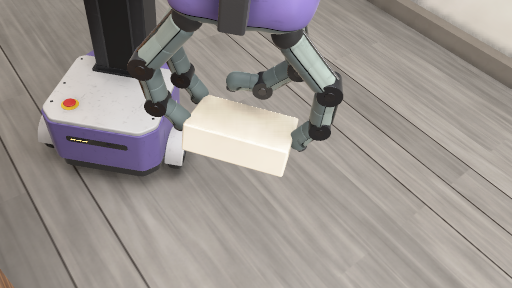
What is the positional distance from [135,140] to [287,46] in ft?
3.118

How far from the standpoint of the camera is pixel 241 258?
1160mm

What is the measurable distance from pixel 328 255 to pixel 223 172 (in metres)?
0.436

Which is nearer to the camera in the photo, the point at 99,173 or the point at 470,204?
the point at 99,173

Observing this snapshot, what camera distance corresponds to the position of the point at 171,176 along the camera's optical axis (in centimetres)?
132.5

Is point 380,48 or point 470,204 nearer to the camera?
point 470,204

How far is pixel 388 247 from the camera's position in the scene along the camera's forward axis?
1246mm

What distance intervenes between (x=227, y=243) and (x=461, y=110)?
4.027 ft

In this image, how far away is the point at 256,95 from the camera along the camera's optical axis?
31.5cm

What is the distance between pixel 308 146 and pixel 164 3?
113.4cm

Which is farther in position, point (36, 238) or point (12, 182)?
point (12, 182)

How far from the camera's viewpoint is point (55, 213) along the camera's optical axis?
3.877 feet

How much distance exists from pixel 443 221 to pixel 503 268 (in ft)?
0.701

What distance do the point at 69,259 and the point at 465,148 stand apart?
4.817ft

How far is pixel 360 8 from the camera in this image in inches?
89.99

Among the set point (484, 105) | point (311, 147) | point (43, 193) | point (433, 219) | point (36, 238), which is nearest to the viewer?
point (36, 238)

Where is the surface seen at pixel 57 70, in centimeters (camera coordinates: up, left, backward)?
(29.5, 79.6, -160.6)

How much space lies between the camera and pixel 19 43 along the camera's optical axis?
1691mm

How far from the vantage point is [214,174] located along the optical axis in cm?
135.3

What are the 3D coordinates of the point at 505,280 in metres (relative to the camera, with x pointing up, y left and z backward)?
(-0.416, -0.760, -1.220)

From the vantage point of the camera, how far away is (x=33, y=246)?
110.6cm

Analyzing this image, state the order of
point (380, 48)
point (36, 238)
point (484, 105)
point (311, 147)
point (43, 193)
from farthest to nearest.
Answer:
1. point (380, 48)
2. point (484, 105)
3. point (311, 147)
4. point (43, 193)
5. point (36, 238)

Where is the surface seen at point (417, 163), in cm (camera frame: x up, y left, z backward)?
(-7.3, -60.8, -150.9)
